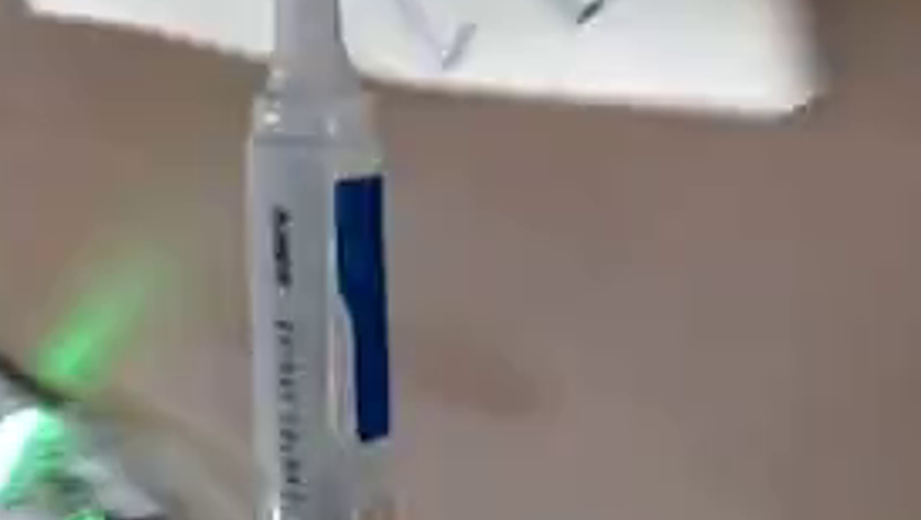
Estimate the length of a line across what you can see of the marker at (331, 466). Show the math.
Physical span ≈ 1.2 cm
Edge pixels: (265, 469), (380, 465)
Apparent span = sqrt((380 - 265)^2 + (469 - 465)^2) = 115 px
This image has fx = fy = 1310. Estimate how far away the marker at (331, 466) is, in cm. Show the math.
Depth = focal length * physical span / apparent span = 1310 * 1.2 / 115 = 13.7 cm
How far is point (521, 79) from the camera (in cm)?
35.8
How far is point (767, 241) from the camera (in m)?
0.376
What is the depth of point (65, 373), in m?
0.902
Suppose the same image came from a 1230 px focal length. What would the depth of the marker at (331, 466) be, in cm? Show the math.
Depth = focal length * physical span / apparent span = 1230 * 1.2 / 115 = 12.8 cm
